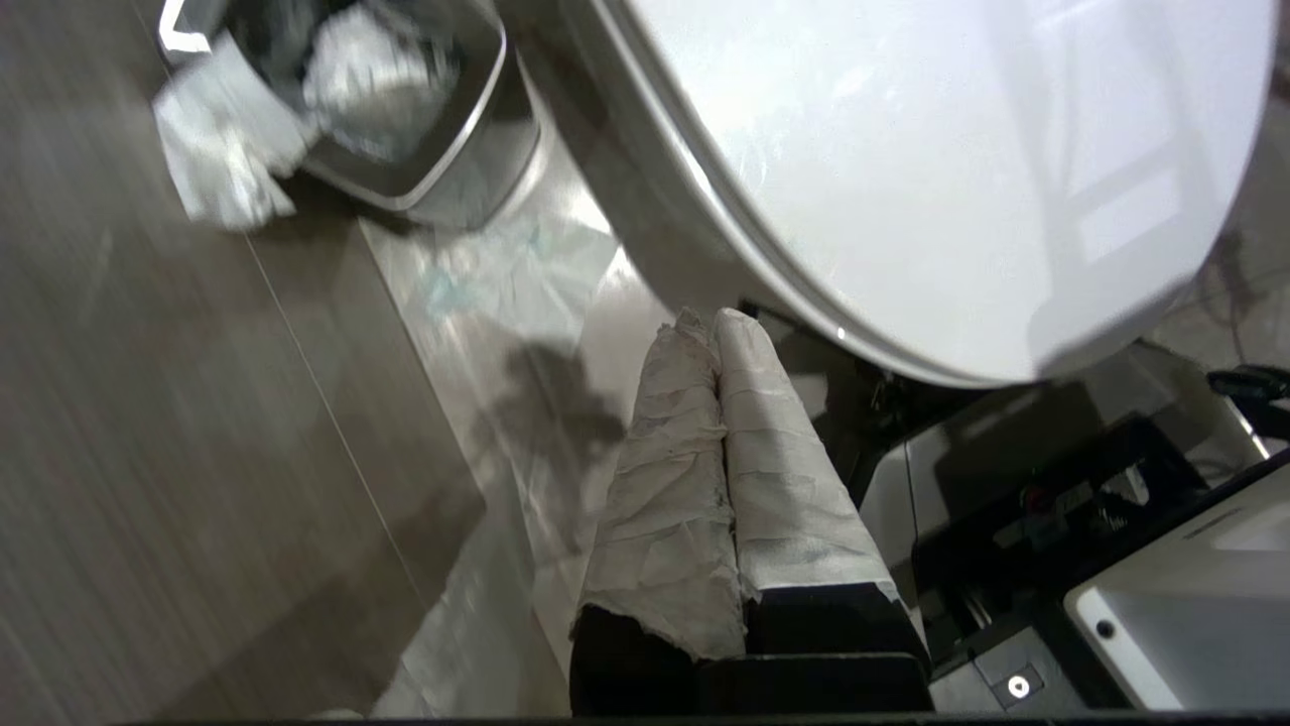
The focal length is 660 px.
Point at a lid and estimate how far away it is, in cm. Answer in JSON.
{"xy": [958, 172], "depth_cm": 38.9}
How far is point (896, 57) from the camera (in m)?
0.379
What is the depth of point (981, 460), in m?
0.615
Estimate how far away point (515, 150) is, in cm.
77.9
